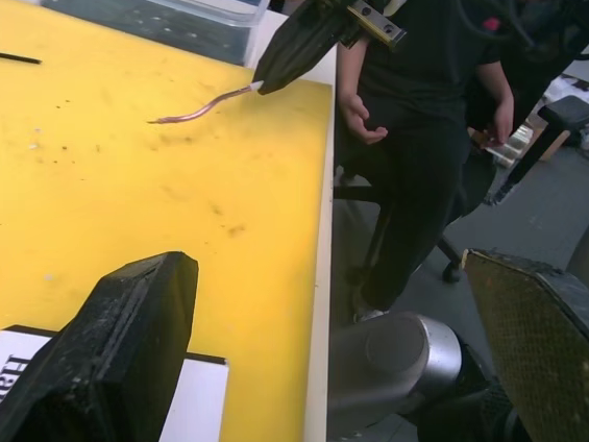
Can you tell how far pixel (175, 313) is from the camera?
Options: 0.9 cm | 8.2 cm | 1.9 cm | 3.9 cm
8.2 cm

Estimate the true distance between the wavy candle at (203, 109) and pixel (472, 71).
Options: 215.8 cm | 100.0 cm | 465.6 cm
100.0 cm

Give me the depth of the wavy candle at (203, 109).
Options: 29.2 cm | 14.8 cm
29.2 cm

